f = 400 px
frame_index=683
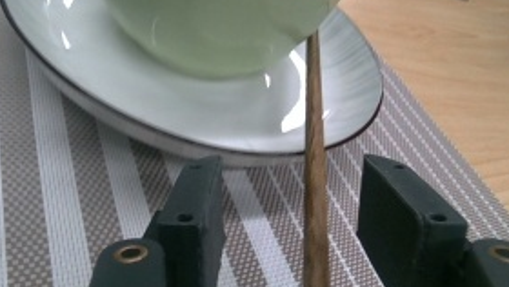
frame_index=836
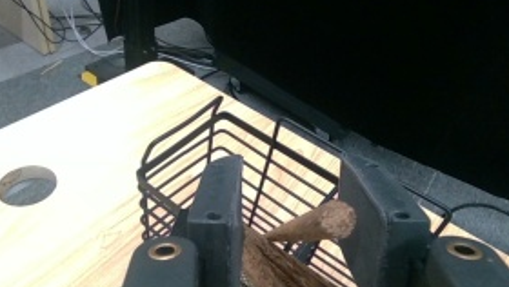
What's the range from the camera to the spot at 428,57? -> 1032 mm
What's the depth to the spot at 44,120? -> 422 mm
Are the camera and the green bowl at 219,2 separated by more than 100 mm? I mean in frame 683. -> yes
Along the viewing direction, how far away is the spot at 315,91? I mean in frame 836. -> 1311 mm
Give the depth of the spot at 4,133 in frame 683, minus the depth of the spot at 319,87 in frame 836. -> -1153 mm
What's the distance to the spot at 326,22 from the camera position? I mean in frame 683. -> 244 mm
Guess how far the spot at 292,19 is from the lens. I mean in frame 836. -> 1264 mm
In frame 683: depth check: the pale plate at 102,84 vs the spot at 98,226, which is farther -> the pale plate at 102,84
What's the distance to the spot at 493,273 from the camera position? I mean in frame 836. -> 62 mm
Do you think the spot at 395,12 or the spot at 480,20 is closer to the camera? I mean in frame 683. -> the spot at 395,12
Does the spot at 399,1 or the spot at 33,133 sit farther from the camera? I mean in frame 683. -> the spot at 399,1
